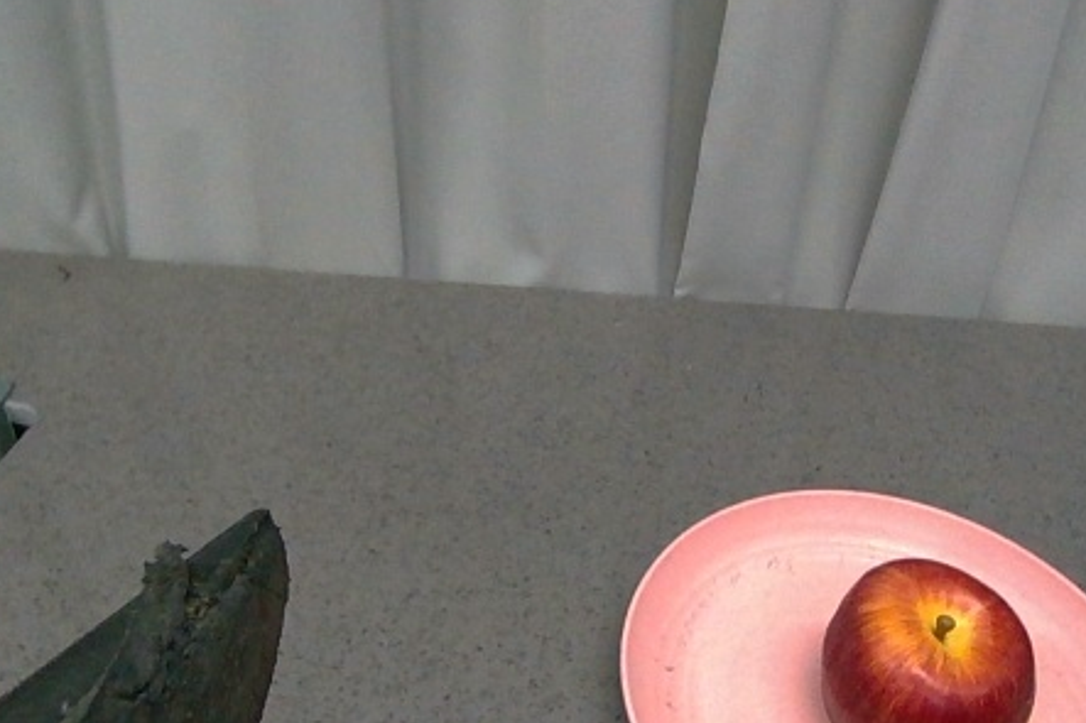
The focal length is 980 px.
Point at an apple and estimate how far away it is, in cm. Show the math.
Pixel: (925, 665)
Opposite edges: (822, 672), (1033, 672)
Size in the image = 1033 - 822 = 211 px
Actual size: about 7.7 cm
Depth = focal length * actual size / size in the image = 980 * 7.7 / 211 = 35.8 cm
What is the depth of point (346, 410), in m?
0.59
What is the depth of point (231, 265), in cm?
73.0
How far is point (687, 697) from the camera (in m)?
0.42
